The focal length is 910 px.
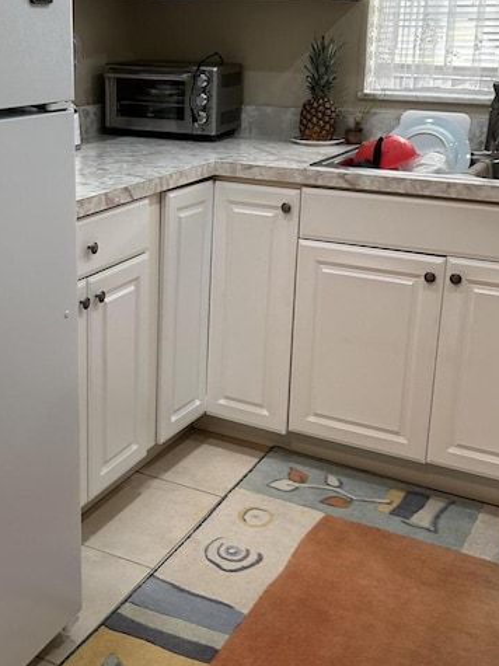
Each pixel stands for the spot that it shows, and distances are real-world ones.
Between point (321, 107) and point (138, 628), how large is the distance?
177cm

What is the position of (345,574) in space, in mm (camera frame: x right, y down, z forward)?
(236, 597, 2335)

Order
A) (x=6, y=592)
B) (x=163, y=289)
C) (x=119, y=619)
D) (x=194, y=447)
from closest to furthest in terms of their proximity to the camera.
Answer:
(x=6, y=592), (x=119, y=619), (x=163, y=289), (x=194, y=447)

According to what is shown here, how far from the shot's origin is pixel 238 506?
103 inches

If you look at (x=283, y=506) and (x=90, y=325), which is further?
(x=283, y=506)

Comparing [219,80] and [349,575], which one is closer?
[349,575]

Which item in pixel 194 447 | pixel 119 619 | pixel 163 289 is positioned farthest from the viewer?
pixel 194 447

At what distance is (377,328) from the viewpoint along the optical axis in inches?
103

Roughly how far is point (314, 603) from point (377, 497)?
57cm

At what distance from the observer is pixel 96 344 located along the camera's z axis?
7.23 feet

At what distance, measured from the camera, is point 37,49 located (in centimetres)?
155

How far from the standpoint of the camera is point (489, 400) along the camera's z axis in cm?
255

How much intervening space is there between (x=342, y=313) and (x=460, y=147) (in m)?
0.68

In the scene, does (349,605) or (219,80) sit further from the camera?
(219,80)

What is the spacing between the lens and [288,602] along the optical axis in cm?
221

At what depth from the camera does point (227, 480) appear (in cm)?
275

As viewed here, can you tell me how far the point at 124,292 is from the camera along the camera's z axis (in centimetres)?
229

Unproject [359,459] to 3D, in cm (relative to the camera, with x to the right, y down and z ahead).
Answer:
(33, 38, 286)

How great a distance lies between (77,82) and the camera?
299 cm

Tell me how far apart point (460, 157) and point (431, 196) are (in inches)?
17.6

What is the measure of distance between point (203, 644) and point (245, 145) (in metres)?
1.62

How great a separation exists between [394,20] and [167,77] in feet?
2.53

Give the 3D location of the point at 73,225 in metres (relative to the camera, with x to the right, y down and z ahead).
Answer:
(-0.34, -0.21, 1.75)
